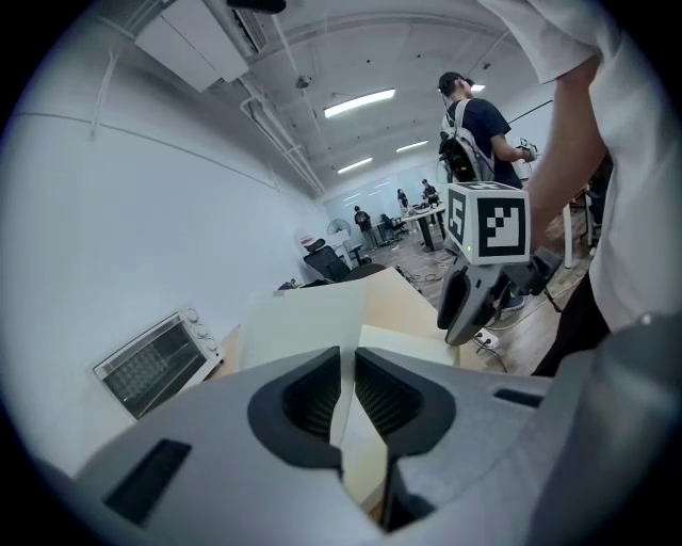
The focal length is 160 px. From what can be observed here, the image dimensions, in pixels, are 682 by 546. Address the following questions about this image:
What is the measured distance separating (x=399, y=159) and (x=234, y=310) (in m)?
5.62

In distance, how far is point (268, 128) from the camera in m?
1.66

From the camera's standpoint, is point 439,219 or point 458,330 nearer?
point 458,330

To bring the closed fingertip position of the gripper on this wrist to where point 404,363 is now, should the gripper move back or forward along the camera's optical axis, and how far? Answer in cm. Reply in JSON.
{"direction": "back", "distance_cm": 3.1}

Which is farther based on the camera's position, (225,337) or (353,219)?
(353,219)

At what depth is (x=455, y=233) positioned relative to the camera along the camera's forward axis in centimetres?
15.0

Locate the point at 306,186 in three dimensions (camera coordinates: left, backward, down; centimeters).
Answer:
(114.4, -457.1, -261.2)

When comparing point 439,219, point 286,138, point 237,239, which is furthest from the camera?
point 439,219

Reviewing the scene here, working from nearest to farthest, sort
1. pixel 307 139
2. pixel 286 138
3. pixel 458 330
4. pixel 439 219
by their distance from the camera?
pixel 458 330 → pixel 286 138 → pixel 439 219 → pixel 307 139

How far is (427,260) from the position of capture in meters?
2.53

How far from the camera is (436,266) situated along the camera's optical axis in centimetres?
220.1

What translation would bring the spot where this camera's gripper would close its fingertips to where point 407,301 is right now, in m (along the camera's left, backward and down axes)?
(-0.176, -0.328, 0.035)

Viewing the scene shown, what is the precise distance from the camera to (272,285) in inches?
58.89

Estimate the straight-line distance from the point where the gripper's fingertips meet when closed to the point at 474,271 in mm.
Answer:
157

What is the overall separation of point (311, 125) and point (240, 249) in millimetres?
3622

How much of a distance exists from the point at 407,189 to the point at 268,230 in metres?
4.48

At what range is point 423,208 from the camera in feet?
8.96

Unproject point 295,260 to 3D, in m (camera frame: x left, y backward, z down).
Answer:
(0.694, -2.283, -0.141)

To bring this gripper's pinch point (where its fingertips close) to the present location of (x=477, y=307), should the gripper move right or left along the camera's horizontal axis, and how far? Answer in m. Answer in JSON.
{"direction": "right", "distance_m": 0.135}

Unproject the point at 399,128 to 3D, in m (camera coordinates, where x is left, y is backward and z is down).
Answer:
(-1.727, -3.870, -4.410)

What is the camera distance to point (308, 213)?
4100 millimetres

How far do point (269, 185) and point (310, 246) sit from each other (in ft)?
4.13

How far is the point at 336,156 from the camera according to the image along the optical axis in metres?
4.50

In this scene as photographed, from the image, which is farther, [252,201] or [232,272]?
[252,201]

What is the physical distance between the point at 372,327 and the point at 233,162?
224.2 cm

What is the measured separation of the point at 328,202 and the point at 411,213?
2.95m

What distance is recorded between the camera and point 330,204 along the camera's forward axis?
4.99 meters
